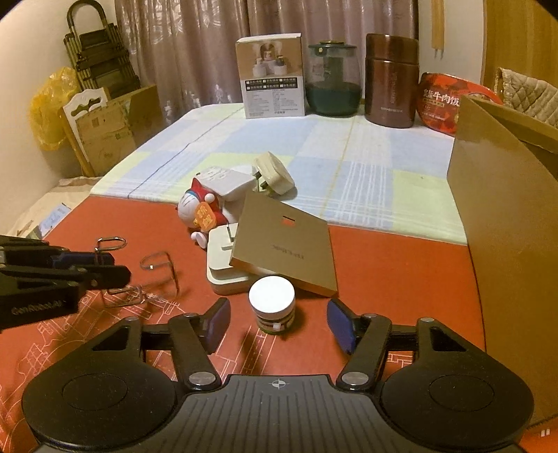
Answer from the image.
viewer distance to the spot at (315, 369) ... 16.2 centimetres
Euclidean the spot at (248, 202)–the red counter at (394, 265) ... 14.4 centimetres
lens-to-spot at (402, 186) distance ... 30.5 centimetres
the red counter at (394, 265) range from camera ... 22.0 centimetres
